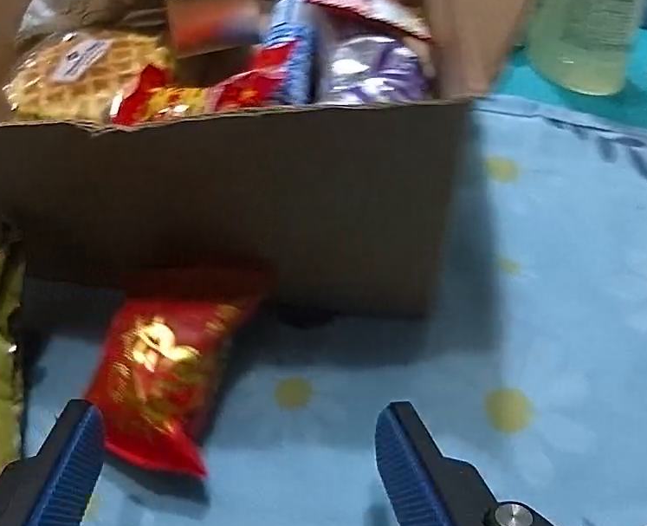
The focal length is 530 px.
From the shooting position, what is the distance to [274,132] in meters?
0.116

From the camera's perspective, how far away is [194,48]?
0.806 ft

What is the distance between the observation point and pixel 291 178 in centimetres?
12.8

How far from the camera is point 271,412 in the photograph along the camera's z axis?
157mm

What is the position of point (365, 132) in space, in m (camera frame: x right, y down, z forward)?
(0.010, -0.029, 0.117)

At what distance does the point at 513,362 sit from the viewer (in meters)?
0.165

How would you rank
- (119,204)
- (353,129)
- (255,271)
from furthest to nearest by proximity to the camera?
1. (255,271)
2. (119,204)
3. (353,129)

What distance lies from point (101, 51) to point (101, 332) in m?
0.152

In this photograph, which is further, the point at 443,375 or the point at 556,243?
the point at 556,243

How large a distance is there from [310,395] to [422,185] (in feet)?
0.237

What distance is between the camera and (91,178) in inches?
5.16

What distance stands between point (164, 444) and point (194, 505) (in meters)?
0.022

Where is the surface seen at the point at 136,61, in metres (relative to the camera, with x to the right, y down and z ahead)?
(-0.091, -0.102, 0.242)

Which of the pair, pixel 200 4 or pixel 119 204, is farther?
pixel 200 4

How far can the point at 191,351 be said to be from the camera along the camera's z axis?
0.141m

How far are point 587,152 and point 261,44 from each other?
0.554 ft

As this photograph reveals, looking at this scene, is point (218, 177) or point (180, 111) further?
point (180, 111)

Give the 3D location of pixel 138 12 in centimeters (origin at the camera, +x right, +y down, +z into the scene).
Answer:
(-10.6, -15.1, 28.0)

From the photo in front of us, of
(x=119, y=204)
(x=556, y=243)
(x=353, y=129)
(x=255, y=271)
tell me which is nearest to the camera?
(x=353, y=129)

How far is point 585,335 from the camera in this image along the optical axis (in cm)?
16.9

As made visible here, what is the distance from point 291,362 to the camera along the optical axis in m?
0.168

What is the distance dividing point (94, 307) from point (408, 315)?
112 mm

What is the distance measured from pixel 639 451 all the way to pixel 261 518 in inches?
4.71
